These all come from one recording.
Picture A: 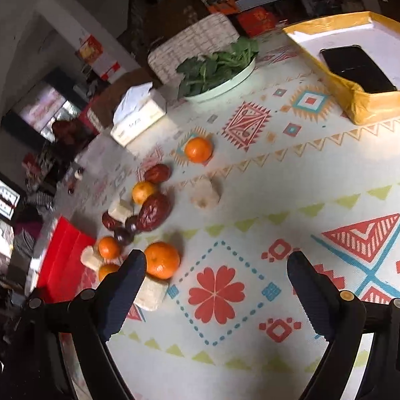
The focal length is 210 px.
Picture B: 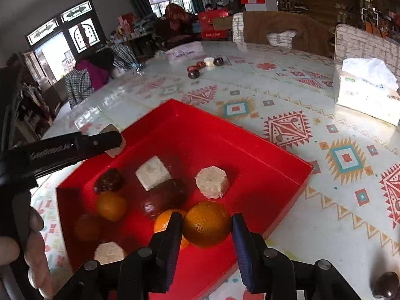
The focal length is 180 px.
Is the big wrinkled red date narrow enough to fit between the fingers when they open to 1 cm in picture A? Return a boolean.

False

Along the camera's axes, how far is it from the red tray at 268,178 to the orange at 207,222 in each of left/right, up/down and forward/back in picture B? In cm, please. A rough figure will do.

Left by 7 cm; down by 2 cm; back by 7 cm

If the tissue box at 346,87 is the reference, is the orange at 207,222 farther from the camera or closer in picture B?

Closer

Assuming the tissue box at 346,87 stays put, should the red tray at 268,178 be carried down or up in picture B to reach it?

Up

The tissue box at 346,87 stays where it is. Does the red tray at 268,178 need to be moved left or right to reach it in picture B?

Right

